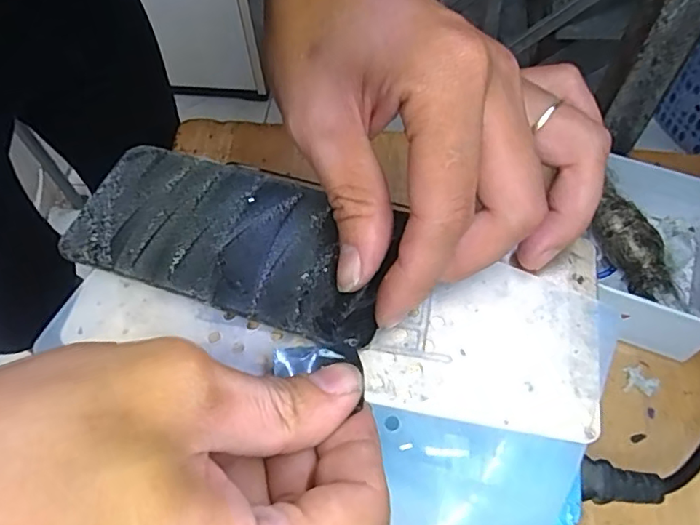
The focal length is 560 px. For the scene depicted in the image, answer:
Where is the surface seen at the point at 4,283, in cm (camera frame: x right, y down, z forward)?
(-35.6, 2.1, 57.4)

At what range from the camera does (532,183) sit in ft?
0.585

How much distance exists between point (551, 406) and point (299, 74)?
14.0 centimetres

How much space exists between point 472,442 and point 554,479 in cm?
2.8

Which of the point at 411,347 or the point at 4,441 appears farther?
the point at 411,347

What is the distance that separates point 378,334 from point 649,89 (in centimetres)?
24.5

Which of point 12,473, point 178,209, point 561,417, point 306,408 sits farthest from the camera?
point 178,209

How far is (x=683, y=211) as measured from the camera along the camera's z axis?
370mm

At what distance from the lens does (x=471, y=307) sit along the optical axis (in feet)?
0.671

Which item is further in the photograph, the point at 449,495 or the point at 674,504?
the point at 674,504

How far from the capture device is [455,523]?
0.176 metres

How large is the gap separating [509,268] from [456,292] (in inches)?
0.90

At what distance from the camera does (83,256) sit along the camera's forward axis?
0.215 m

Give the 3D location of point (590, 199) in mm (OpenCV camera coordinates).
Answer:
(84, -22, 194)

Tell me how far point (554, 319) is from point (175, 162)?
16.6 cm

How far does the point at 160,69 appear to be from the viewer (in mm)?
633

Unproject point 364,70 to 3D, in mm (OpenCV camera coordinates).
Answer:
(4, -61, 176)

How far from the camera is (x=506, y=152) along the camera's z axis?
0.178 metres

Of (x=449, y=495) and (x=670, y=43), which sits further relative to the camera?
(x=670, y=43)

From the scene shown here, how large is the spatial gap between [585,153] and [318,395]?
0.122 m

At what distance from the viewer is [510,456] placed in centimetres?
18.0

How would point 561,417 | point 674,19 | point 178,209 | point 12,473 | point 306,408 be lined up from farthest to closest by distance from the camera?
point 674,19
point 178,209
point 561,417
point 306,408
point 12,473

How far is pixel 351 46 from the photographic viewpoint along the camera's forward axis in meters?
0.177
